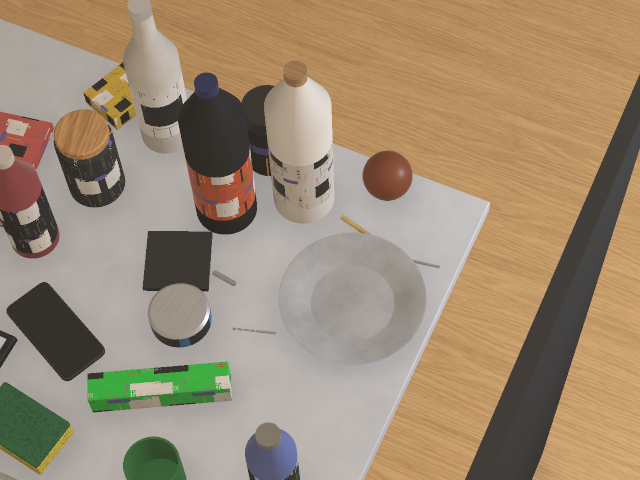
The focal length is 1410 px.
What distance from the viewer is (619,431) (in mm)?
2748

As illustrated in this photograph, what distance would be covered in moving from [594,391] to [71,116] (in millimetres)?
1318

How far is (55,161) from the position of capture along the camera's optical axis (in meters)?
2.072

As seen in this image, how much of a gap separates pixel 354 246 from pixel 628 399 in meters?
1.030

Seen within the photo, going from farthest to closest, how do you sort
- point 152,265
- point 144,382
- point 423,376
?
1. point 423,376
2. point 152,265
3. point 144,382

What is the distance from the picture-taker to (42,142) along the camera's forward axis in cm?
207.0

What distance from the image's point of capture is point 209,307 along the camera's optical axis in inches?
75.33

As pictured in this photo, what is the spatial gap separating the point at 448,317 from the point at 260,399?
41.57 inches

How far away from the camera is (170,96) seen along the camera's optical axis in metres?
1.959

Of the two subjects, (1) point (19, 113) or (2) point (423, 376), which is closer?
(1) point (19, 113)

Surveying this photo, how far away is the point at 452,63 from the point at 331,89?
0.927 feet

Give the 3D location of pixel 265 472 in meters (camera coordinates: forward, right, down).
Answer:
(1.682, -0.065, 0.278)

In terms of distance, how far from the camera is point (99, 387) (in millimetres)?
1848

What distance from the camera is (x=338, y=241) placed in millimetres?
1973

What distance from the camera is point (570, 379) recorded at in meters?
2.804

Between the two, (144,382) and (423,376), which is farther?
(423,376)

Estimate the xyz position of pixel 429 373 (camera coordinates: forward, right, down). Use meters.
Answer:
(2.818, 0.220, 0.268)

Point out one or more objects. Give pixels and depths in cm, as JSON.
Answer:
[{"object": "plate", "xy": [352, 298], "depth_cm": 194.5}, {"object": "sponge", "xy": [30, 429], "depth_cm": 183.3}]
